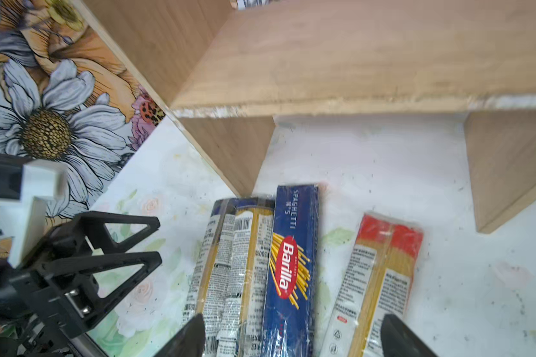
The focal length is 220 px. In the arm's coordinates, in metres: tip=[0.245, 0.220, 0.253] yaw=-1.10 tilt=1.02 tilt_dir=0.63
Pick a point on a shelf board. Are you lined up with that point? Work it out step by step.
Shelf board: pixel (296, 56)
Where the gripper would land, going straight down: (334, 335)
Offset right in the picture ≈ 0.002 m
Offset up in the picture ≈ 0.236 m
Picture right, in the arm's axes = (cos(yaw), sin(yaw)) = (cos(-1.10), sin(-1.10)) = (0.454, -0.891)
Picture up, in the arm's axes = (-sin(yaw), cos(yaw)) = (0.891, 0.454)
Move = offset right × picture right + offset up × picture up = 0.002 × (0.454, -0.891) + 0.236 × (0.891, 0.454) = (0.211, 0.105) m
Goal = tip + move = (0.245, 0.220) + (0.211, 0.105) = (0.456, 0.325) m
Length of the move = √(0.211² + 0.105²) = 0.236 m
Lined up (within 0.02 m)? 0.236 ≥ 0.02, so no
